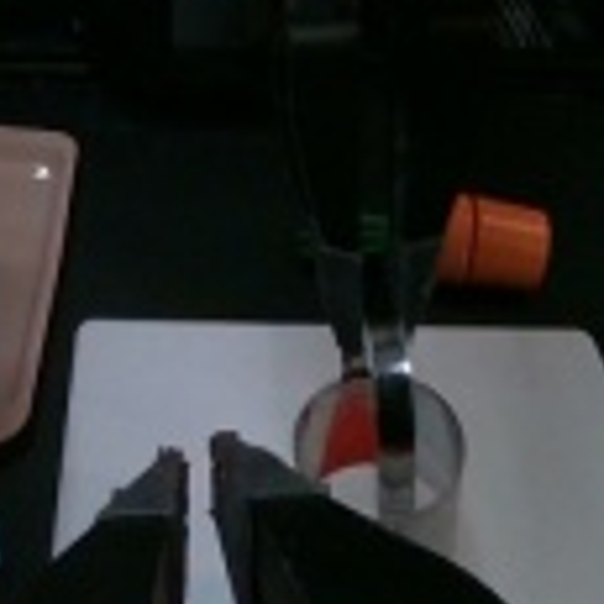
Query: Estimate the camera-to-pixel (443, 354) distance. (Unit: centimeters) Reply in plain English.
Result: Its depth is about 43.0 cm.
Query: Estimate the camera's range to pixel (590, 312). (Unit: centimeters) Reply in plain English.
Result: 46.9 cm.
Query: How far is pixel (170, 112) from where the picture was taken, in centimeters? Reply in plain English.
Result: 55.4 cm from the camera.
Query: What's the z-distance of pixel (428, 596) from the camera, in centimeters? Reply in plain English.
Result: It's 8.9 cm away.
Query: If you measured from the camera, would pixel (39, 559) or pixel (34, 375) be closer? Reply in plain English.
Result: Pixel (39, 559) is the nearer one.
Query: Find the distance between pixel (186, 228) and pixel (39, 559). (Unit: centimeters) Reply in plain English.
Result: Estimated: 19.2 cm.
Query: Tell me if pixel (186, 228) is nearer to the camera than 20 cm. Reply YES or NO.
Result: NO
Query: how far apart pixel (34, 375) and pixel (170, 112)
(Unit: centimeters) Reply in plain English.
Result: Looks like 22.1 cm.
